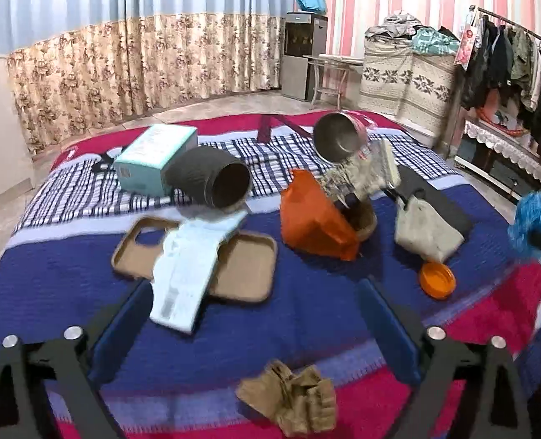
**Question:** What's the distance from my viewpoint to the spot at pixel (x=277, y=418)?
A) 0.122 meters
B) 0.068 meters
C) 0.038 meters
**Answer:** A)

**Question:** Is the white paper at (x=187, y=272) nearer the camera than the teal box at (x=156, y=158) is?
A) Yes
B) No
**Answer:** A)

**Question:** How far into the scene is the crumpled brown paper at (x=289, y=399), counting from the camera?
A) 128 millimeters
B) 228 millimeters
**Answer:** A)

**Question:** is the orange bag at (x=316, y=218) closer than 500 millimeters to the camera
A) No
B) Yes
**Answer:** B)

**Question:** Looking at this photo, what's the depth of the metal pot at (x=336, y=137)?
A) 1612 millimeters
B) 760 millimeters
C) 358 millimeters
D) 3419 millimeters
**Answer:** C)

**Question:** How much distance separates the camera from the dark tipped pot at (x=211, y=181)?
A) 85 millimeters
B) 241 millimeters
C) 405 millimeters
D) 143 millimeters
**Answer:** B)

